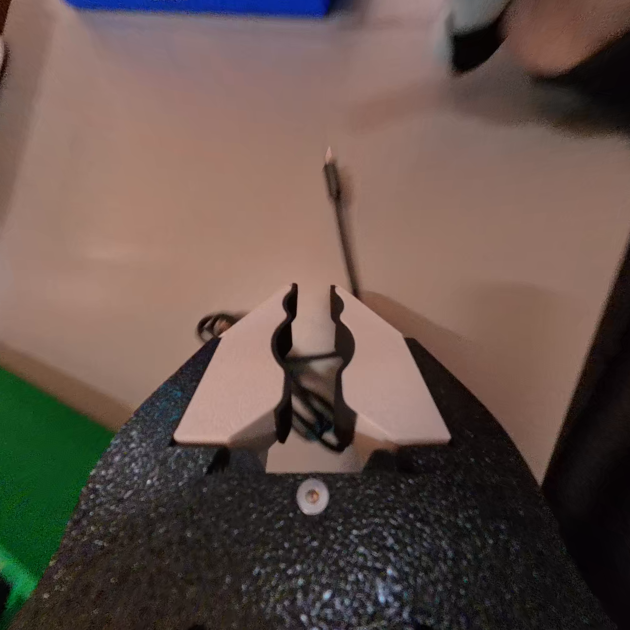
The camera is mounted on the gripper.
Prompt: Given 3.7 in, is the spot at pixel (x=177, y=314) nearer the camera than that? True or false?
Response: false

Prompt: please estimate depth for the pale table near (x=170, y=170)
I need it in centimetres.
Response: roughly 22.6 cm

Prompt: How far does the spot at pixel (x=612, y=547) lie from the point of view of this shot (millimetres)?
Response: roughly 149 mm

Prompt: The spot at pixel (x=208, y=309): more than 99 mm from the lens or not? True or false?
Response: true

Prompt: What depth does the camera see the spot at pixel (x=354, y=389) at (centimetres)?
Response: roughly 7.7 cm

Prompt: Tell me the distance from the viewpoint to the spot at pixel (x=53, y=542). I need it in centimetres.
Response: roughly 12.8 cm

